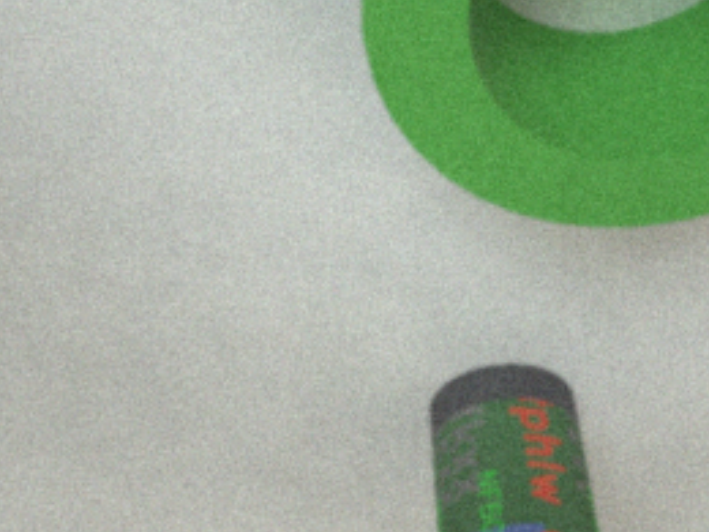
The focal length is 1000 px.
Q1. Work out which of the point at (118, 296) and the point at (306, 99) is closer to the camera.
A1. Going with the point at (306, 99).

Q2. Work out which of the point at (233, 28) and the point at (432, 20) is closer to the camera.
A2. Going with the point at (432, 20).

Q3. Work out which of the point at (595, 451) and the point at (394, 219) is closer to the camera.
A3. Going with the point at (394, 219).

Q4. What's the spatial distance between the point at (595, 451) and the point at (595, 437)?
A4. Somewhere around 0.4 in.

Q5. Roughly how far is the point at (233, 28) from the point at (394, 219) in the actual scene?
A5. Roughly 3.0 in in a straight line.

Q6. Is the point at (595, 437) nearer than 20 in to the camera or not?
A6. yes

